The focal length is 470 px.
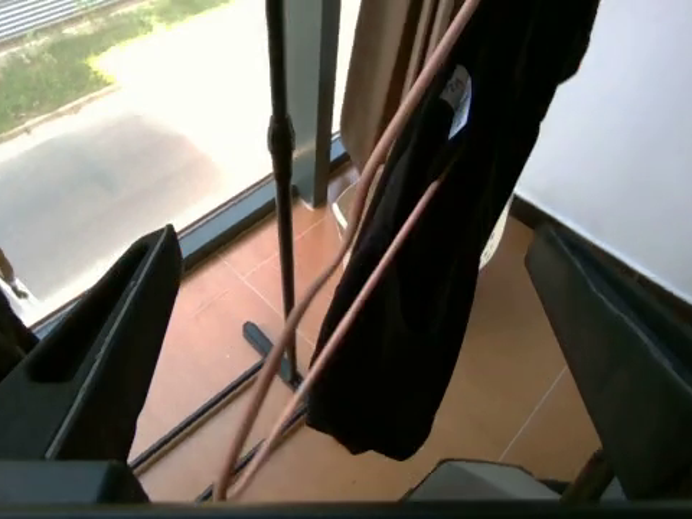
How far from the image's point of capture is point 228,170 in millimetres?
1452

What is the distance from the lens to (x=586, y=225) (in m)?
1.417

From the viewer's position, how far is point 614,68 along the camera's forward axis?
112.8cm

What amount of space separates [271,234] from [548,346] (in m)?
0.883

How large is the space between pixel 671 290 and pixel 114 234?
1.585 m

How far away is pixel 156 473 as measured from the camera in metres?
1.028

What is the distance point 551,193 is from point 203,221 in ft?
3.490

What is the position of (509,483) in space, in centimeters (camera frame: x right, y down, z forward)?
(30.4, 42.0, 88.1)

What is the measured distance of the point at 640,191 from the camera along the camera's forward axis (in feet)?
4.079

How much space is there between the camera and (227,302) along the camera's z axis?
1.310m

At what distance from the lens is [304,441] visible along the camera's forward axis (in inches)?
43.67

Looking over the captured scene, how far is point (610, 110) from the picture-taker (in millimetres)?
1184

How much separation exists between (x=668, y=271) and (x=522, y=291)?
1.246ft

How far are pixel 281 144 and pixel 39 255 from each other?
111.1cm

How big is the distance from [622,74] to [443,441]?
0.976 metres

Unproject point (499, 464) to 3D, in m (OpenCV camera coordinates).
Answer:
(0.291, 0.392, 0.898)

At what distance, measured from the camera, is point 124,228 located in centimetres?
131.7

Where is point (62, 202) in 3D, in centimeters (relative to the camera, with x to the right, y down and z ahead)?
(-71.7, -14.5, 113.4)
